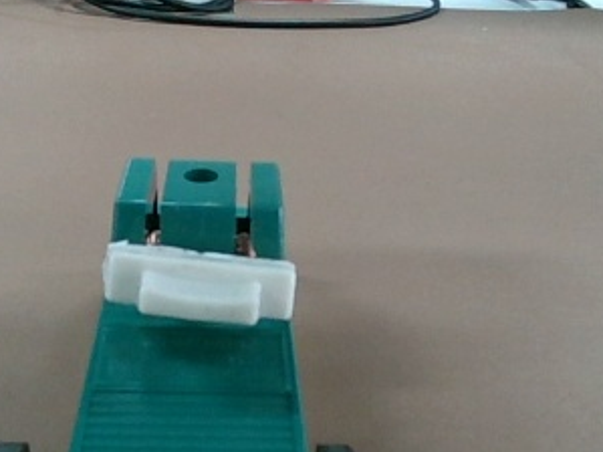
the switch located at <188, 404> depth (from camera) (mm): 148
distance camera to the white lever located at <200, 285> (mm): 152
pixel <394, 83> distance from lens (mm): 440
